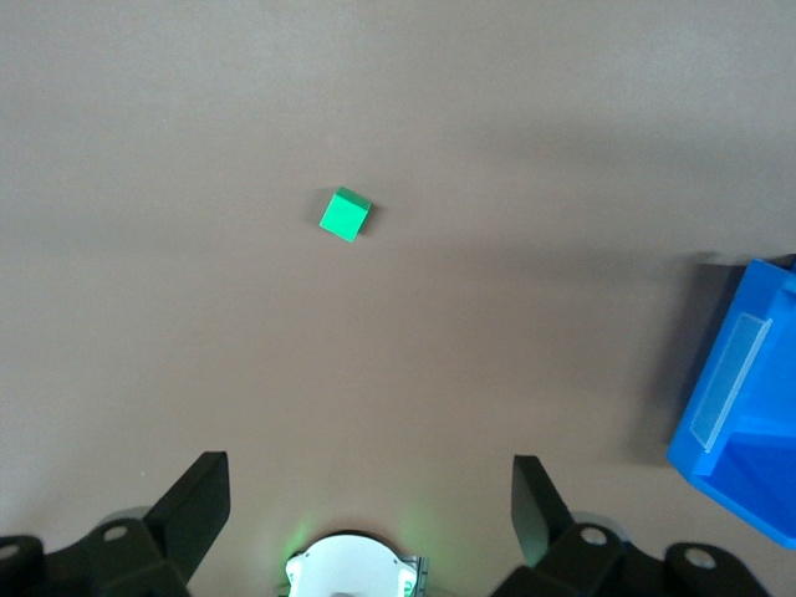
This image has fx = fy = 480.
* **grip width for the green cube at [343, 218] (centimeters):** 3.6
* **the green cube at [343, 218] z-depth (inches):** 17.9
